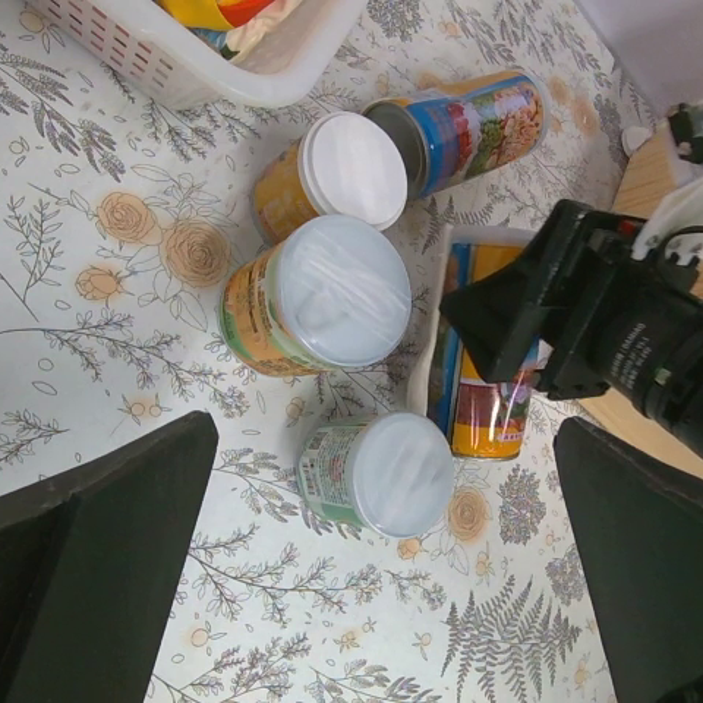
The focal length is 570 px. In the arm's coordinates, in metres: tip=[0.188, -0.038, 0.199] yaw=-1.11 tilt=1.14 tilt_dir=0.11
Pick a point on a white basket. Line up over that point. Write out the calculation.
White basket: at (280, 65)
Where the gripper would land: (171, 436)
Offset right in the picture: about 0.012 m
Offset up in the picture: about 0.166 m
Picture right, in the arm's axes = (cos(yaw), sin(yaw)) = (cos(-1.11), sin(-1.11)) = (0.445, -0.896)
Picture up, in the arm's axes = (-sin(yaw), cos(yaw)) = (0.896, 0.445)
Move = offset right * picture right + offset up * picture up = 0.012 * (0.445, -0.896) + 0.166 * (0.896, 0.445) = (0.154, 0.063) m
Target = tip + move = (0.188, -0.038) + (0.154, 0.063) = (0.342, 0.025) m
Length of the move = sqrt(0.154^2 + 0.063^2) = 0.166 m
Lined up to begin with (within 0.02 m)? 0.166 >= 0.02, so no
